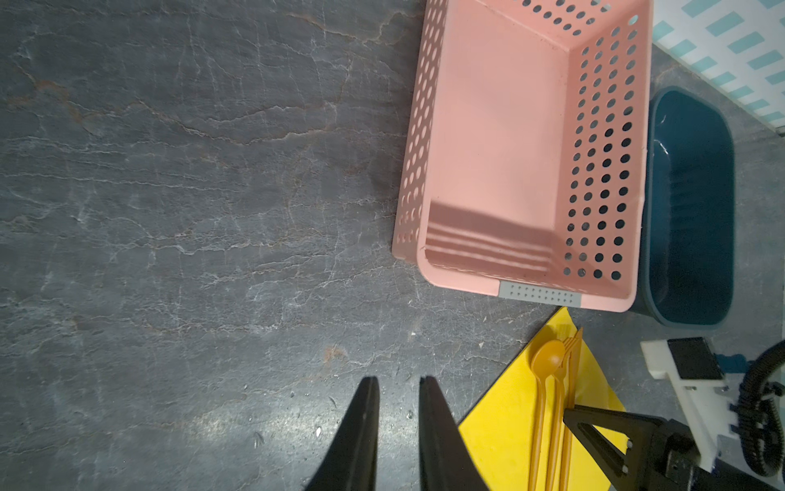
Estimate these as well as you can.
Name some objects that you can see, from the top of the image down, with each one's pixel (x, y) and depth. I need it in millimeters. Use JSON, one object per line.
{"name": "pink plastic basket", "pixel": [523, 176], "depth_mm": 304}
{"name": "dark blue plastic bin", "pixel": [685, 278], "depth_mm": 357}
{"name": "wooden spoon", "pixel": [548, 358], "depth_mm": 295}
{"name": "yellow cloth", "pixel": [496, 433], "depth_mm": 281}

